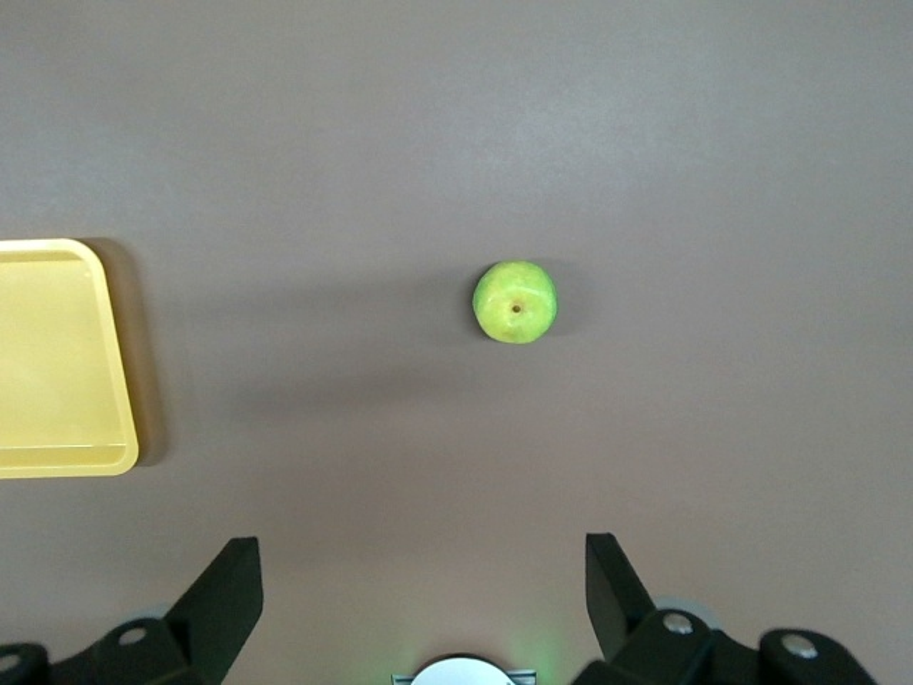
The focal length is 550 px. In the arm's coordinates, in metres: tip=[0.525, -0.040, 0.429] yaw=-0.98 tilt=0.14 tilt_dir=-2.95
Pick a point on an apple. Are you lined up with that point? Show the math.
Apple: pixel (515, 298)
Going straight down, the gripper lands at: (467, 302)
Error right in the picture ≈ 0.048 m
Error up in the picture ≈ 0.014 m
Picture right, in the arm's axes = (cos(yaw), sin(yaw)) = (cos(-0.98), sin(-0.98)) = (0.557, -0.830)
Picture up, in the arm's axes = (-sin(yaw), cos(yaw)) = (0.830, 0.557)
Move = error right × picture right + error up × picture up = 0.048 × (0.557, -0.830) + 0.014 × (0.830, 0.557) = (0.038, -0.032) m
New position = tip + move = (0.525, -0.040) + (0.038, -0.032) = (0.563, -0.072) m
Distance to move = √(0.038² + (-0.032)²) = 0.050 m
Lined up (within 0.02 m)? 0.050 ≥ 0.02, so no
